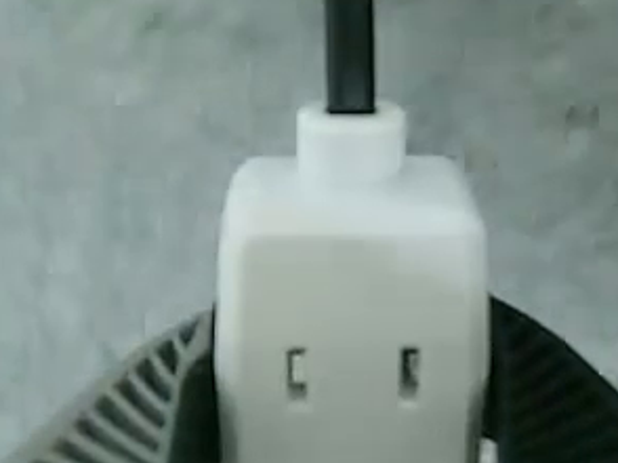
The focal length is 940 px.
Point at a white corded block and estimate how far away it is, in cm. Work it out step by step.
Position in the image: (352, 325)
Endpoints: (215, 346), (486, 346)
Span in the image = 486 - 215 = 271 px
Real span ≈ 3.2 cm
Distance from the camera = focal length · real span / span in the image = 940 · 3.2 / 271 = 11.1 cm
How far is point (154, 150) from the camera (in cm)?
29.3
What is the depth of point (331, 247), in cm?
10.7
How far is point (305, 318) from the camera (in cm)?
10.8
